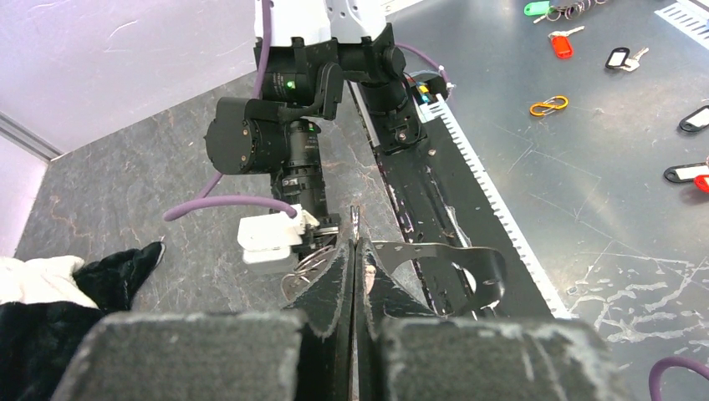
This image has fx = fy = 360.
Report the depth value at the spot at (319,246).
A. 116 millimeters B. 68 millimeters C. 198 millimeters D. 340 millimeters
D
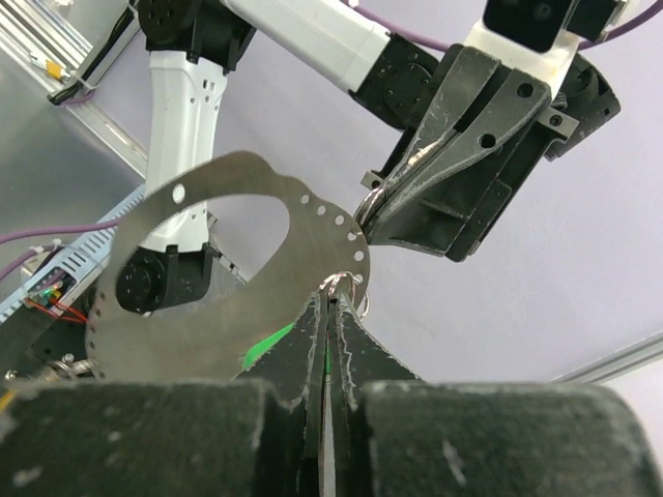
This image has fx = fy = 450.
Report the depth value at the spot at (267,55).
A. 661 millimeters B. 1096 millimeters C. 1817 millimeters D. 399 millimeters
A
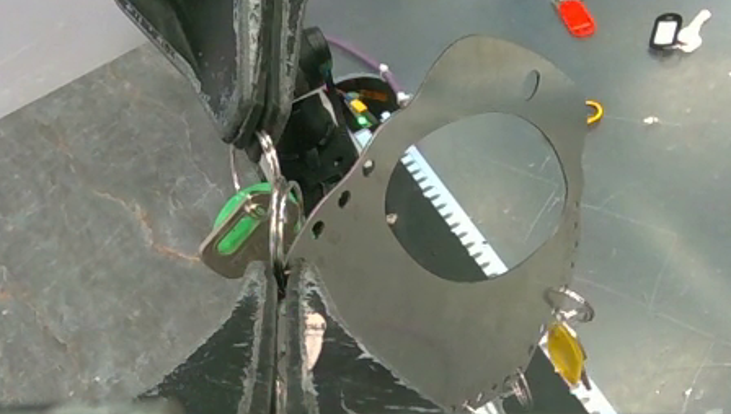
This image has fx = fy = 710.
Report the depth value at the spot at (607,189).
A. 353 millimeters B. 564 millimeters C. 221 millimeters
B
